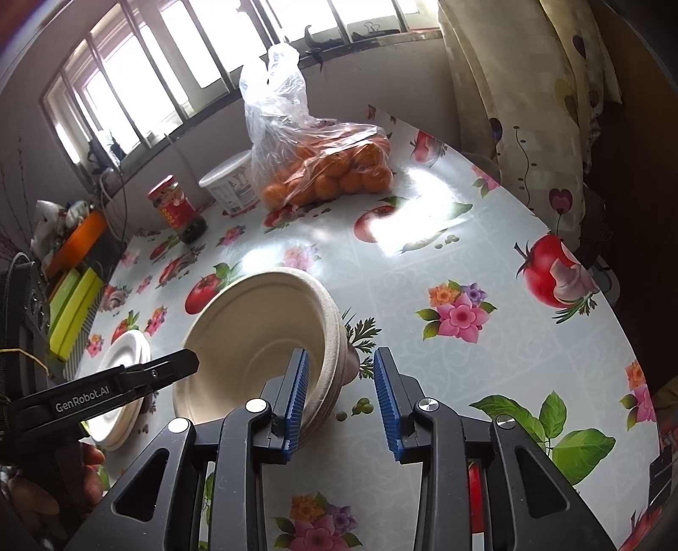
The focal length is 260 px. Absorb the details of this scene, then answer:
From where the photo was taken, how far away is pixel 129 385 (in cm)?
9.8

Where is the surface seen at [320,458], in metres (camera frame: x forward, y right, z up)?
(0.143, -0.012, -0.111)

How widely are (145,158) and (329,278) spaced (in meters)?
0.658

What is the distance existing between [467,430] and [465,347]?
0.323 feet

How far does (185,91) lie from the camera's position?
0.447 metres

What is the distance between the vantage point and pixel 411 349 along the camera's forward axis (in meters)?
0.172

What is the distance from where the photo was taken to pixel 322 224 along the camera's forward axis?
314 mm

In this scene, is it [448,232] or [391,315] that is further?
[448,232]

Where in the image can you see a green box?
[72, 310]

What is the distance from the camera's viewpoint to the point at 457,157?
26.3 cm

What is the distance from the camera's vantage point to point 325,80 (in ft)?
1.415

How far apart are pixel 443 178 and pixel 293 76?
211mm

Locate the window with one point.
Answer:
(127, 93)

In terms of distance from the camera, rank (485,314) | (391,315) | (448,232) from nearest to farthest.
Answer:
1. (485,314)
2. (391,315)
3. (448,232)

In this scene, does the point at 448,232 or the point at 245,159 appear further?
the point at 245,159

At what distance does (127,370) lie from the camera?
4.19 inches

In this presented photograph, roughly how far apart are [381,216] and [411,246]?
2.58 inches

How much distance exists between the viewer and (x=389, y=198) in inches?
11.90

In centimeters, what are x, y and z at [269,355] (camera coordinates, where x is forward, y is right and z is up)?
(19.1, -5.3, -5.2)
